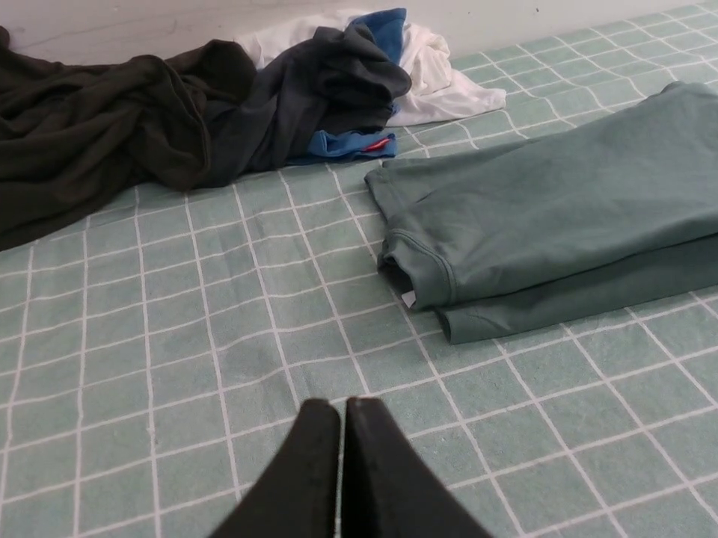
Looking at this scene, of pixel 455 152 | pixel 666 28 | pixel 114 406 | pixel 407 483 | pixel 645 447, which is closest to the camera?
pixel 407 483

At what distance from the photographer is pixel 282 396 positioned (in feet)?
1.46

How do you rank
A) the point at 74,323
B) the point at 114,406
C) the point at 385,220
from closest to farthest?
the point at 114,406 < the point at 74,323 < the point at 385,220

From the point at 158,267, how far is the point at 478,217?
269mm

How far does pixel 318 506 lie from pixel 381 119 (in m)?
0.63

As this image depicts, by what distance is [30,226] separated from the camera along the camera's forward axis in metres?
0.61

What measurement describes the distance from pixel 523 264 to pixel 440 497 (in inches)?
15.35

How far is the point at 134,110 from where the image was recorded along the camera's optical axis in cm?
63.3

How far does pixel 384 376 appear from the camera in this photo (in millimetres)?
449

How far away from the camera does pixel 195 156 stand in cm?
62.7

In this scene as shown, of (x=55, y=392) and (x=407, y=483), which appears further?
(x=55, y=392)

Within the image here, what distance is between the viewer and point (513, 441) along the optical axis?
400 mm

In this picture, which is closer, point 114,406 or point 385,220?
point 114,406

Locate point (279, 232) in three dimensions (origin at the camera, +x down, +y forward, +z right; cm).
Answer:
(-3.2, 58.8, -7.0)

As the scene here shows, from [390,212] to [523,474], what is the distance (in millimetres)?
266

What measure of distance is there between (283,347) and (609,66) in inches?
21.06

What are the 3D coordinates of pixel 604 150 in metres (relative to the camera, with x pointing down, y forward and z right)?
(-0.098, 0.573, 0.203)

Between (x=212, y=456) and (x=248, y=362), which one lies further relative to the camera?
(x=248, y=362)

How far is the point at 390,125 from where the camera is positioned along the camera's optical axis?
0.72 metres

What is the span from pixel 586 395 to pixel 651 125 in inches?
11.27

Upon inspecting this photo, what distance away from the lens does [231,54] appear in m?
0.71

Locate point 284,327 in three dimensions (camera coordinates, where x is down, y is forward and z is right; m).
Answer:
(0.043, 0.493, -0.055)

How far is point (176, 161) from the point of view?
2.049 ft
